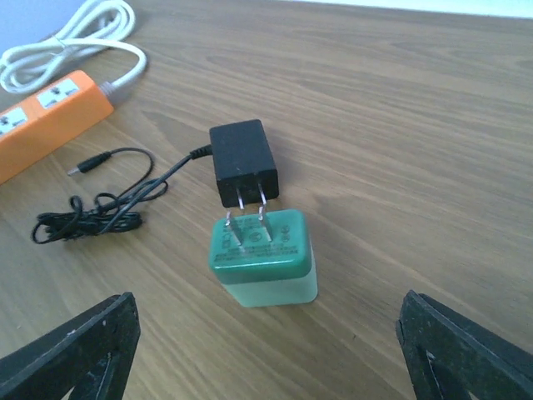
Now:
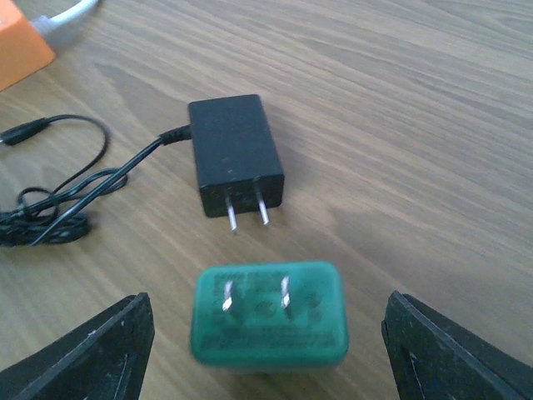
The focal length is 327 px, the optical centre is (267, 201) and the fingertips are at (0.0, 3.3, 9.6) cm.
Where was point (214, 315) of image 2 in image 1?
[223, 243]
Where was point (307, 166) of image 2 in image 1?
[299, 168]
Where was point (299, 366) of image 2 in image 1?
[276, 269]
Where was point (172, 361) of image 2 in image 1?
[200, 304]
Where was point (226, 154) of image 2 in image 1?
[235, 159]
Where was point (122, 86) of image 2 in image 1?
[162, 125]
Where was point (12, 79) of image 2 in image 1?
[83, 128]
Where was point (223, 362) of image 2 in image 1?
[228, 269]
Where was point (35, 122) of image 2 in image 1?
[101, 155]
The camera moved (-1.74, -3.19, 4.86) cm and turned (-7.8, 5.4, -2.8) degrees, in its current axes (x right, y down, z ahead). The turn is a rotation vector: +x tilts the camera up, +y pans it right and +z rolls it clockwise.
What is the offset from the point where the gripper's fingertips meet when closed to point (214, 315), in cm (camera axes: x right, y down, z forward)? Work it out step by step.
Same point in image 1: (223, 243)
Lens distortion: small
With the camera's turn undone = (223, 243) rotated by (7.8, -5.4, 2.8) degrees = (191, 196)
Disparity in y = 196 - 315 = -119 px
Pixels from centre = 196 - 201 = -5 px
Depth = (focal length * move down - pixels from centre * move ahead) / disparity = (327 * (-3.19) - (-5) * 4.86) / (-119) = (-1043.13 - (-24.3)) / (-119) = -1018.83 / (-119) = 8.6 cm
Right of the camera = (x - centre x) * depth / focal length = (214 - 267) * 8.6 / 327 = -1.4 cm
Down from the camera = (y - centre y) * depth / focal length = (315 - 201) * 8.6 / 327 = 3.0 cm
Offset = (right, down, depth) - fingertips = (-1.4, 3.0, 8.6) - (0.0, 3.3, 9.6) = (-1.4, -0.3, -1.0) cm
Between the fingers? yes
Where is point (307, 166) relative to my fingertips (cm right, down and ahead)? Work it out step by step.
Same point in image 1: (299, 168)
Lens distortion: small
With the camera's turn undone = (299, 168) rotated by (7.8, -5.4, 2.8) degrees = (271, 123)
Disparity in y = 123 - 166 = -43 px
Pixels from centre = 123 - 201 = -78 px
Depth = (focal length * move down - pixels from centre * move ahead) / disparity = (327 * (-3.19) - (-78) * 4.86) / (-43) = (-1043.13 - (-379.08)) / (-43) = -664.05 / (-43) = 15.4 cm
Right of the camera = (x - centre x) * depth / focal length = (307 - 267) * 15.4 / 327 = 1.9 cm
Down from the camera = (y - centre y) * depth / focal length = (166 - 201) * 15.4 / 327 = -1.6 cm
Offset = (right, down, depth) - fingertips = (1.9, -1.6, 15.4) - (0.0, 3.3, 9.6) = (1.9, -4.9, 5.8) cm
Between the fingers? no
